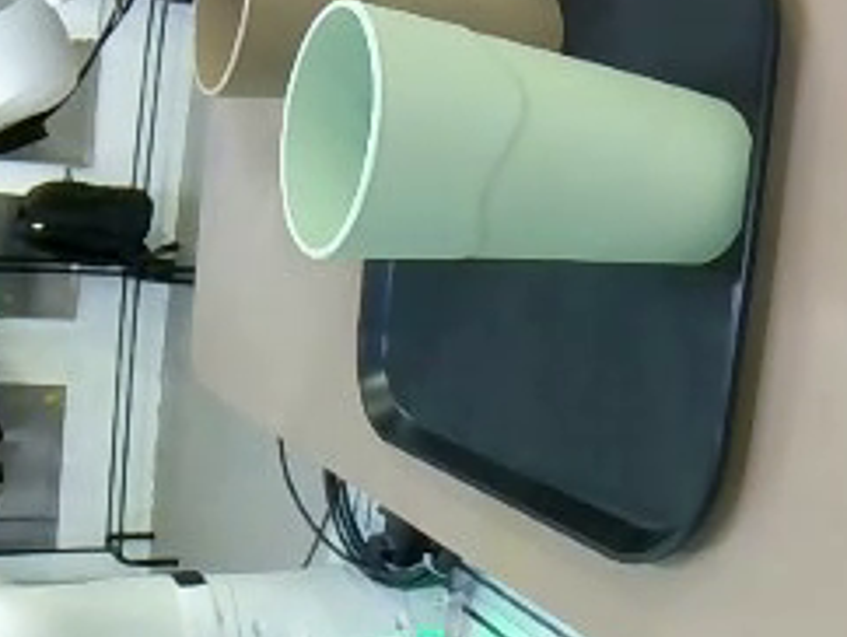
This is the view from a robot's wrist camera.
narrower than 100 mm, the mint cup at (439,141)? yes
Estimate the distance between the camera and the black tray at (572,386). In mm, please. 566 mm
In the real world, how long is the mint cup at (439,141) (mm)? 171 mm
